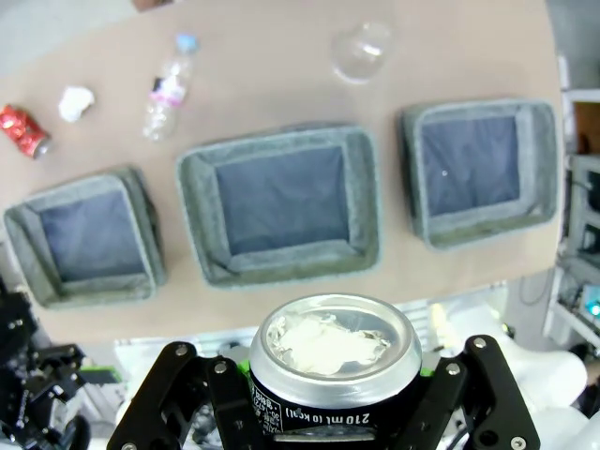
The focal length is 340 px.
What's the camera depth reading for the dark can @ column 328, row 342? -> 10.6 centimeters
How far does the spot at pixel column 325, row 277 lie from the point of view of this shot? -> 52.3 centimeters
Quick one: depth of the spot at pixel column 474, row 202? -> 57.1 centimeters
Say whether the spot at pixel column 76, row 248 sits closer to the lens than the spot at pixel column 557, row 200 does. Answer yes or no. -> no
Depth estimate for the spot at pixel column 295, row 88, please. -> 50.9 centimeters
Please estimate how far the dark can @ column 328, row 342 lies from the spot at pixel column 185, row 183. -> 43.4 centimeters
